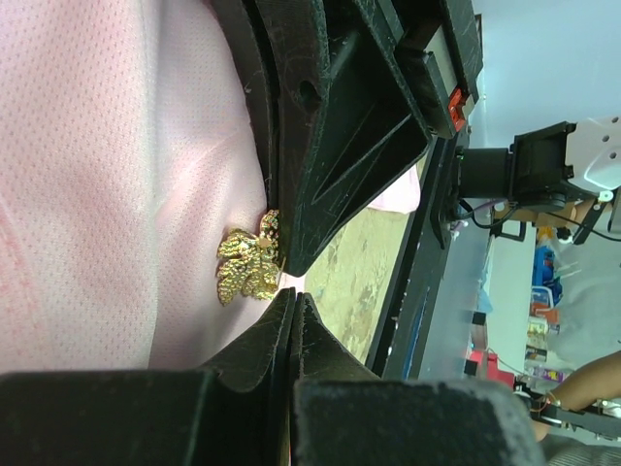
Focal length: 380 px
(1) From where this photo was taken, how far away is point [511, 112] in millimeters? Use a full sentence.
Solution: The distance between the camera and point [511, 112] comes out to 700 millimetres.
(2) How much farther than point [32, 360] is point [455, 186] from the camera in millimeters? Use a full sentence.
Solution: The camera's distance to point [455, 186] is greater than its distance to point [32, 360] by 388 millimetres.
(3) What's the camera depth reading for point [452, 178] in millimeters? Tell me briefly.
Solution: The distance between the lens and point [452, 178] is 461 millimetres.
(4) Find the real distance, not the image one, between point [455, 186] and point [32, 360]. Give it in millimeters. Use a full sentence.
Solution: A string stretched from point [455, 186] to point [32, 360] would measure 459 millimetres.
